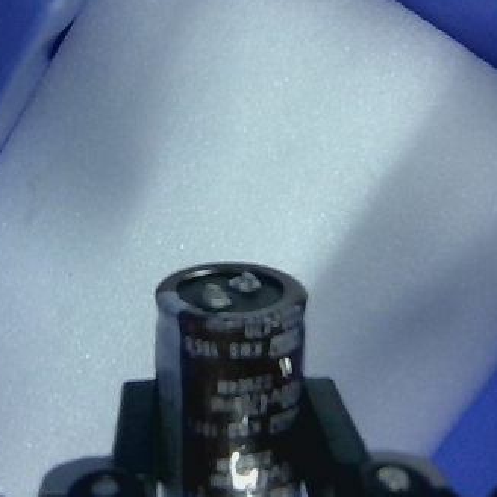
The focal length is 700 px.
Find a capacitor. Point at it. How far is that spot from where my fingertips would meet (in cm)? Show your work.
Where the fingertips would meet: at (227, 421), depth: about 16.0 cm
Capacitor: at (229, 317), depth: about 12.5 cm
Ahead = object depth - fingertip depth = 12.5 - 16.0 = -3.5 cm
Right of the fingertips: about -0.2 cm
Down from the fingertips: about -3.1 cm
Total distance = sqrt(ahead^2 + right^2 + down^2) = sqrt((-3.5)^2 + (-0.2)^2 + (-3.1)^2) = 4.7 cm
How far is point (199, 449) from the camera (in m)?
0.127
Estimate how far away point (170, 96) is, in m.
0.235
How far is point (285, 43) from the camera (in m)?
0.235
